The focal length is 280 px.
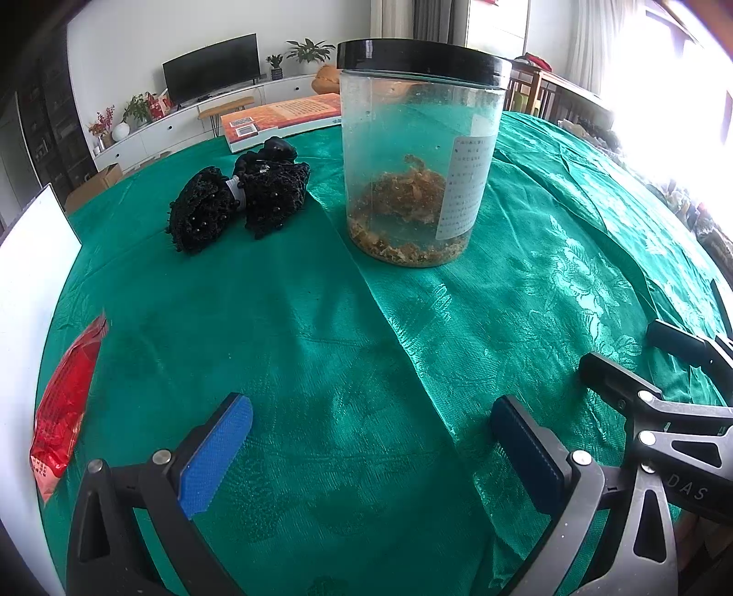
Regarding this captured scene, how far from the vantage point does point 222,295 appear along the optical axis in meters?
0.151

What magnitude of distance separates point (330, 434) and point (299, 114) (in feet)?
1.310

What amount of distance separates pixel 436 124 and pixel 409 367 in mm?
109

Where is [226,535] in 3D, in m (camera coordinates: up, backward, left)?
(-0.090, -0.079, 0.059)

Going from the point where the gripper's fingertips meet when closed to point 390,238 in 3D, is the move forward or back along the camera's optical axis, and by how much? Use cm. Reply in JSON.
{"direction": "forward", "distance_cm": 2.4}

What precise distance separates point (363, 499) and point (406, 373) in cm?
5.8

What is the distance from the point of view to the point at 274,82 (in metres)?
1.723

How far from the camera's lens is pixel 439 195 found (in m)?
0.128

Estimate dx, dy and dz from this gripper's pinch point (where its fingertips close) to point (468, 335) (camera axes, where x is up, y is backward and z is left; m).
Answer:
(0.025, -0.006, -0.049)

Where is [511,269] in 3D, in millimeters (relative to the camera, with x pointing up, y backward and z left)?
(30, -164, -91)

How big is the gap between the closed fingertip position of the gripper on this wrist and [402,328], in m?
0.034

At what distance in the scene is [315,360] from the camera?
0.420 ft

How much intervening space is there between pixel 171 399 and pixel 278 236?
124 mm

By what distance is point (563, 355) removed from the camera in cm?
12.7

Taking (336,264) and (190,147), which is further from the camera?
(190,147)

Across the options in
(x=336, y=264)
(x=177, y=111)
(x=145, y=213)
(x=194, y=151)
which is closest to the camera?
(x=336, y=264)

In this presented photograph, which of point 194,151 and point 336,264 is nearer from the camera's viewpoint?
point 336,264

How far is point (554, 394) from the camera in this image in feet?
0.378

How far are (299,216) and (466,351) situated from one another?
14.7 centimetres

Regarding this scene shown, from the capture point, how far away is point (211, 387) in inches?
4.66

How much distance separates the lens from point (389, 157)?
4.60 inches

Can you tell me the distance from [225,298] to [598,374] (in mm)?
205

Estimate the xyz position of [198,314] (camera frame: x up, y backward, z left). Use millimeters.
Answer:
(1, -143, 100)

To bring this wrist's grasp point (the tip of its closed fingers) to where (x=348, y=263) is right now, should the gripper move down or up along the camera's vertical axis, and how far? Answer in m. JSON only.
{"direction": "up", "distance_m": 0.066}

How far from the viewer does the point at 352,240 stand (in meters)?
0.176

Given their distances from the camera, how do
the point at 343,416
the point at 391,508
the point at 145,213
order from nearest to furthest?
the point at 391,508 < the point at 343,416 < the point at 145,213
